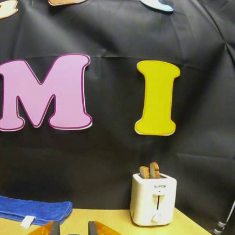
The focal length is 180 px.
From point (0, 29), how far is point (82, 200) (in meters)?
1.083

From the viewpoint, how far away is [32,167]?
63.4 cm

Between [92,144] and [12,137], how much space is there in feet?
1.131

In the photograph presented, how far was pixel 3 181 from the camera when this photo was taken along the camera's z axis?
61.2 cm

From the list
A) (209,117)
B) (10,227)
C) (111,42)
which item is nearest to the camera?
(10,227)

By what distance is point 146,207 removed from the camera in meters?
0.454

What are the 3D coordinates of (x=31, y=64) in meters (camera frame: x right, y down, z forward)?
(-0.358, -0.285, 0.672)

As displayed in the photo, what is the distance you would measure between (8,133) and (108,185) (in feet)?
1.623

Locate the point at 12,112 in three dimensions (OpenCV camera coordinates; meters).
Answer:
(-0.433, -0.038, 0.638)

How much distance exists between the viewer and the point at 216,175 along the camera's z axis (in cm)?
56.9

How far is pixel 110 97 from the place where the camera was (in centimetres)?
67.5

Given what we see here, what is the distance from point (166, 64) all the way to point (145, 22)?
277 millimetres

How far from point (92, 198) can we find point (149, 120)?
43.0cm

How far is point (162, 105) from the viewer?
66.2 cm

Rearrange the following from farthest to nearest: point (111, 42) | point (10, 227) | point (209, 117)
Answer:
point (111, 42)
point (209, 117)
point (10, 227)

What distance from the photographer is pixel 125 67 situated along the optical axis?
2.249 feet

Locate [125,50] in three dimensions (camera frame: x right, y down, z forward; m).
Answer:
(0.047, -0.322, 0.695)

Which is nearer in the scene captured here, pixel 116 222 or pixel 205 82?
pixel 116 222

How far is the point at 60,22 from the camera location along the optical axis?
2.382ft

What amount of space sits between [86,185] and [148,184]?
30.3cm

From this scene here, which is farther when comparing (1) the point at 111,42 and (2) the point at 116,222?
(1) the point at 111,42

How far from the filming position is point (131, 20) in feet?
2.389
